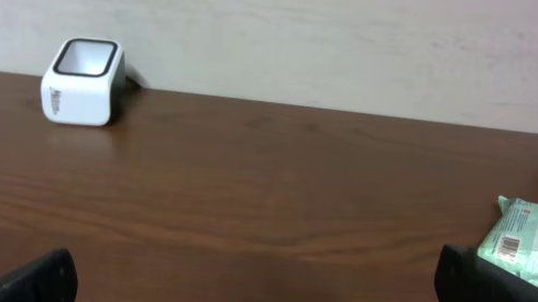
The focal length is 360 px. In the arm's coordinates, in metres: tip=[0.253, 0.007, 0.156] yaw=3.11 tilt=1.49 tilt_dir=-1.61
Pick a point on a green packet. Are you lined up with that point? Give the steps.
Green packet: at (528, 241)
Going straight down, the gripper lands: below the image
Gap right in the image ≈ 0.275 m
Gap up in the image ≈ 0.187 m
Image right, in the arm's axes = (cos(yaw), sin(yaw)) = (cos(3.11), sin(3.11)) = (-1.000, 0.032)
Image up, in the arm's axes = (-sin(yaw), cos(yaw)) = (-0.032, -1.000)
Move = gap right · image right + gap up · image up = 0.275 · (-1.000, 0.032) + 0.187 · (-0.032, -1.000) = (-0.281, -0.178) m
Target = tip + move = (0.253, 0.007) + (-0.281, -0.178) = (-0.028, -0.171) m
Distance to move = √((-0.281)² + (-0.178)²) = 0.333 m
Lined up (within 0.02 m)? 0.333 ≥ 0.02, so no
